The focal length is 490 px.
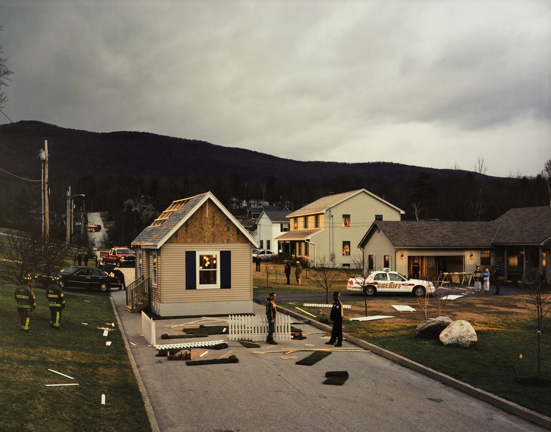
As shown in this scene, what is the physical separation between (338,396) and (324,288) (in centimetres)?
2575

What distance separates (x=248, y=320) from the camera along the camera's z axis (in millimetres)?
18312

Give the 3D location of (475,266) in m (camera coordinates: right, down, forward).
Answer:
(18.16, 4.58, 44.25)

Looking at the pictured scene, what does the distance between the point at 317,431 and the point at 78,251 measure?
152 feet

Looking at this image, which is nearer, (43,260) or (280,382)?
(280,382)

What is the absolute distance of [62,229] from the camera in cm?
6569

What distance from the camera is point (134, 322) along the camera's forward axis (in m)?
21.8

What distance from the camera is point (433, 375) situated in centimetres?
1260

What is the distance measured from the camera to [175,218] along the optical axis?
24.9m

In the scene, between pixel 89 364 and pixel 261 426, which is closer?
pixel 261 426

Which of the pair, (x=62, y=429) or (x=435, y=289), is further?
(x=435, y=289)

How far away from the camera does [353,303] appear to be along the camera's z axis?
28.9 metres

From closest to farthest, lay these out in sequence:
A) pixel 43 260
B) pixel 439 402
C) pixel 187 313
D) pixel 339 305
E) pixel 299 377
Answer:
pixel 439 402 → pixel 299 377 → pixel 339 305 → pixel 187 313 → pixel 43 260

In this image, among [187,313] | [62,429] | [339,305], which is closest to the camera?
[62,429]

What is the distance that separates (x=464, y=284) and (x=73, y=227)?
60135 mm

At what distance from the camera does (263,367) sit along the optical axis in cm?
1376

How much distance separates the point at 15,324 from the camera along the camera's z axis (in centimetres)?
1520

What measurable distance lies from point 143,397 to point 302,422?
3530 millimetres

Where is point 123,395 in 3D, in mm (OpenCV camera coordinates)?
(-3214, 3802, 10320)

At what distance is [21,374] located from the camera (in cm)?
1021

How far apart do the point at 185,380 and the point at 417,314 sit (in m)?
15.1

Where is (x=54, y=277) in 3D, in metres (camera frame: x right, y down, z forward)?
(-7.36, 2.04, 16.19)

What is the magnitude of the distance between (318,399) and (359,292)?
2451cm
